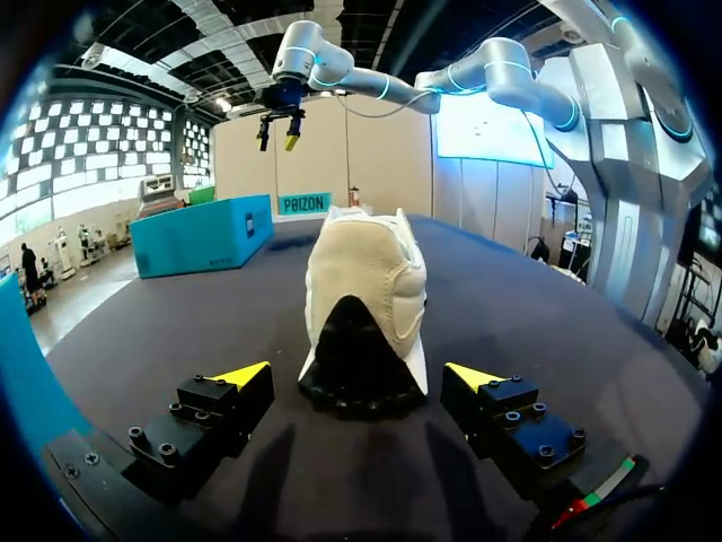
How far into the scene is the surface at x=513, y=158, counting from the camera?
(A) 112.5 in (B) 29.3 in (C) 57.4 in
C
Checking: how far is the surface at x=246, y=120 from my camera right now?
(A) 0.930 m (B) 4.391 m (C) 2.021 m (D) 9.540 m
C
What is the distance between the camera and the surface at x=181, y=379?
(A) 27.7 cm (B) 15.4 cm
B
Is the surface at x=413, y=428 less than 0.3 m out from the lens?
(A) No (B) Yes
B
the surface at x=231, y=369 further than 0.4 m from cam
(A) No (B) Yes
A
